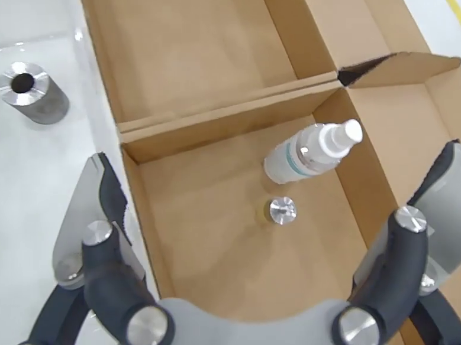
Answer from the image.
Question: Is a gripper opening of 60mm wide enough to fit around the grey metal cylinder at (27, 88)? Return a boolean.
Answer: True

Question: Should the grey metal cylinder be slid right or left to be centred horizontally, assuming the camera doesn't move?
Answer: right

